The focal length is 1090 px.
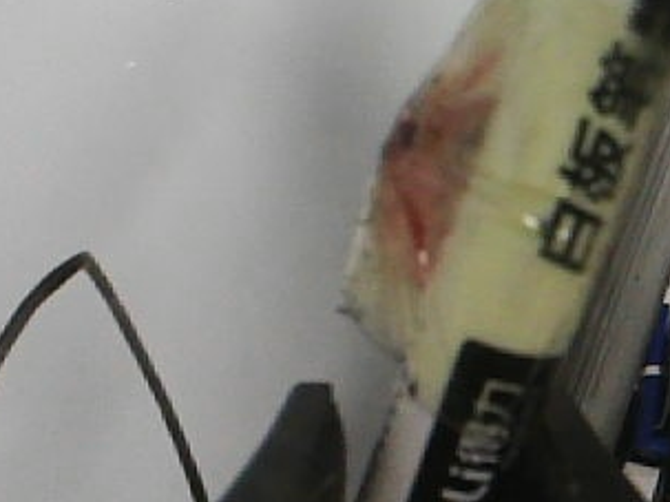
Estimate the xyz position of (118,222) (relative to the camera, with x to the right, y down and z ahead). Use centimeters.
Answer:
(-3.5, -0.5, 18.2)

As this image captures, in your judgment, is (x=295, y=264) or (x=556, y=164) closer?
(x=556, y=164)

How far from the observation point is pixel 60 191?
17.7 centimetres

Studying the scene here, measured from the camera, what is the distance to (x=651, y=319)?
268 mm

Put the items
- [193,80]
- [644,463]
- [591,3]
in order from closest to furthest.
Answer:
1. [591,3]
2. [193,80]
3. [644,463]

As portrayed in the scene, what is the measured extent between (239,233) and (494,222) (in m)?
0.101

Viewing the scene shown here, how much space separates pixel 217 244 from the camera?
0.191 meters

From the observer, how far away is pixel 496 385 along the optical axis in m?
0.101

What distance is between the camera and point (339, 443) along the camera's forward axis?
108mm

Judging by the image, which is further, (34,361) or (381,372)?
(381,372)

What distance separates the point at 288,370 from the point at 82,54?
0.064 m

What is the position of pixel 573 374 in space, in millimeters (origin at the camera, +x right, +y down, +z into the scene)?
(56, 29, 256)

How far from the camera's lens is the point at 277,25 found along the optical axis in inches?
8.06

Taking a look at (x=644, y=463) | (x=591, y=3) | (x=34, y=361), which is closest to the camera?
(x=591, y=3)

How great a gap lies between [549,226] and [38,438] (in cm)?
10.3

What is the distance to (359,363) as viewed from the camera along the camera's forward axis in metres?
0.203

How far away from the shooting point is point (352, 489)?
0.188 meters

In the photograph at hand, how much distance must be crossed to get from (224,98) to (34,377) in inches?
2.26

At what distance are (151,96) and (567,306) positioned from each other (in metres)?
0.108

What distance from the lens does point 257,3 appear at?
203 millimetres

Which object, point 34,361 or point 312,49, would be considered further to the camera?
point 312,49

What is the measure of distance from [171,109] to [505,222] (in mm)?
105

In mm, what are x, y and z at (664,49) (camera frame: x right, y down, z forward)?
(28, -17, 91)
